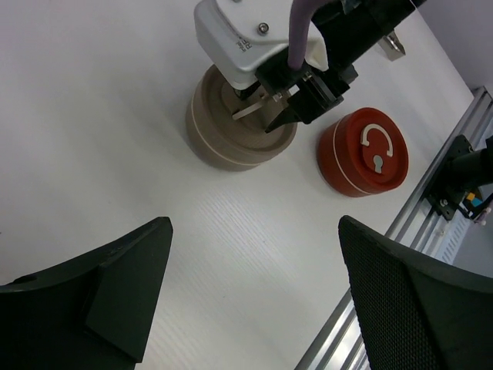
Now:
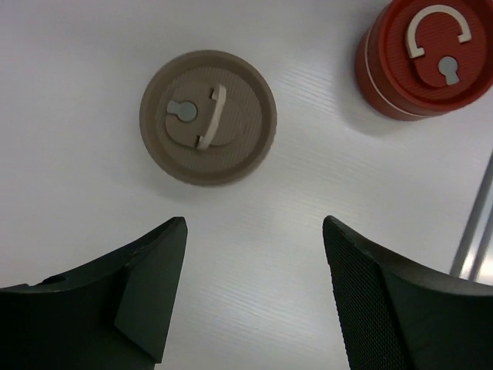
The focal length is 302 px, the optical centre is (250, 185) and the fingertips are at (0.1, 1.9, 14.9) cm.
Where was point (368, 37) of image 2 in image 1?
[337, 126]
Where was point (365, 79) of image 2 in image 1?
[329, 156]
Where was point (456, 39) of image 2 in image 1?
[385, 151]
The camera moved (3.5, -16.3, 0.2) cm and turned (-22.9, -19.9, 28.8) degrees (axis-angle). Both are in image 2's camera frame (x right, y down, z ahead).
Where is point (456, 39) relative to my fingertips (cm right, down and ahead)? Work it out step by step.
Match in image 1: (385, 151)
Lens distortion: small
Corrected for the turn = (385, 151) rotated by (22.9, 19.9, -28.8) degrees = (496, -147)
Disparity in y = -147 - 39 = -186 px
Pixels from centre = -147 - 185 = -332 px
Depth = (focal length · move down - pixels from centre · move ahead) / disparity = (302 · (-16.3) - (-332) · 0.2) / (-186) = (-4922.6 - (-66.4)) / (-186) = -4856.2 / (-186) = 26.1 cm
Right of the camera ≈ 18.1 cm
Down from the camera ≈ -12.8 cm
From the fingertips = (right, down, depth) - fingertips = (18.1, -12.8, 26.1) - (0.1, 1.9, 14.9) = (18.0, -14.7, 11.2) cm
Between the fingers? no
